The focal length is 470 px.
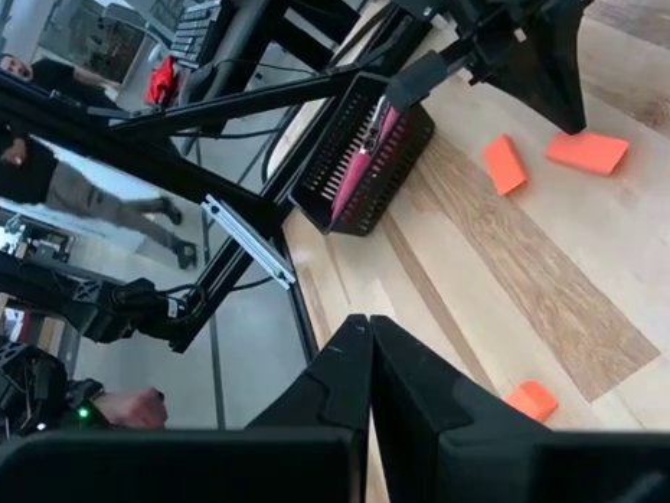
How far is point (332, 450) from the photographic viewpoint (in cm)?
3.5

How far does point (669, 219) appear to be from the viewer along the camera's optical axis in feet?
0.88

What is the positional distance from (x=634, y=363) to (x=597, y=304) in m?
0.04

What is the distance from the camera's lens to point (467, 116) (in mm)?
425

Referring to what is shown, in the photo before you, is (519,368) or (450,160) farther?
(450,160)

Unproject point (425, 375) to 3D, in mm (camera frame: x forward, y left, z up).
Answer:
(74, -14, -19)

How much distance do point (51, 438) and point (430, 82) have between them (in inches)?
11.60

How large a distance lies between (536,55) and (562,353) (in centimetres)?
18.8

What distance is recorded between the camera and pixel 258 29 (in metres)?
0.90

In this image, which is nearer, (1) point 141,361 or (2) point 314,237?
(2) point 314,237

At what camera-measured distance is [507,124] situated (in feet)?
1.26

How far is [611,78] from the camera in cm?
32.7

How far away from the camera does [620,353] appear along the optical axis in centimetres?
26.2

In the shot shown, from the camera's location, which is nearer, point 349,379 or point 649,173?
point 349,379

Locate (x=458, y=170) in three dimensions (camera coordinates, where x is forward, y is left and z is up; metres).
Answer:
(0.410, -0.108, 0.070)

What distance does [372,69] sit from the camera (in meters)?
0.53

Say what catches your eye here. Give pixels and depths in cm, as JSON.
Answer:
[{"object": "table", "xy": [541, 267], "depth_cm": 31.7}]

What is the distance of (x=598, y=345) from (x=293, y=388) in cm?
26.0
